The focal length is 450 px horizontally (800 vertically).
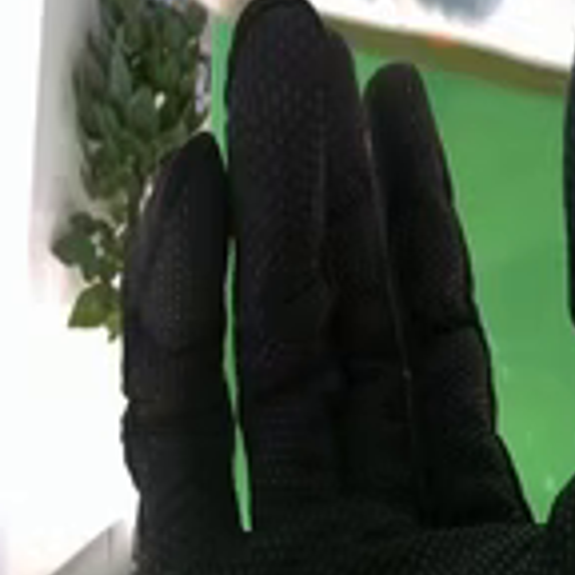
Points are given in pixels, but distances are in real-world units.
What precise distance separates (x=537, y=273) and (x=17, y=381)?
2689 millimetres

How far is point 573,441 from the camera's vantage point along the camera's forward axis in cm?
104.9

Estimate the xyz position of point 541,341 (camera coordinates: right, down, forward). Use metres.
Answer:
(0.636, 0.077, 1.056)

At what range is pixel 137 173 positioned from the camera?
2.885 metres

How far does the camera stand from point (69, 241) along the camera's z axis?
283.6cm

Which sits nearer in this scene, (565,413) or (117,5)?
(565,413)

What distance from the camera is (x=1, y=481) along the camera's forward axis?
275.6cm

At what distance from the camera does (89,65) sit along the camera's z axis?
2.833 meters

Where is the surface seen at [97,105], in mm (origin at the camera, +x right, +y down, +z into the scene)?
(-1090, -601, 2793)

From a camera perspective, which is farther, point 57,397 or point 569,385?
point 57,397

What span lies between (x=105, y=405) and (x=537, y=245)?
2.983 metres

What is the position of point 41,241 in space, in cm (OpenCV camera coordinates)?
(-136.4, -14.9, 274.8)

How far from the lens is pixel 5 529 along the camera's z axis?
2758 millimetres

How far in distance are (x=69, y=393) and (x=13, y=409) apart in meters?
0.344

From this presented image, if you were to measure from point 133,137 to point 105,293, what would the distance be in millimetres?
592

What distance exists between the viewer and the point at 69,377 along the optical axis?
3023mm

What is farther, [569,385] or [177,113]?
[177,113]

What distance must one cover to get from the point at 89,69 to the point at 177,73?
0.496m

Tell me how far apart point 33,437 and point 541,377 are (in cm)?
276.0

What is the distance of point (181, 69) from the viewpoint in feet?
9.395

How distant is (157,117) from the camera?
9.224 ft
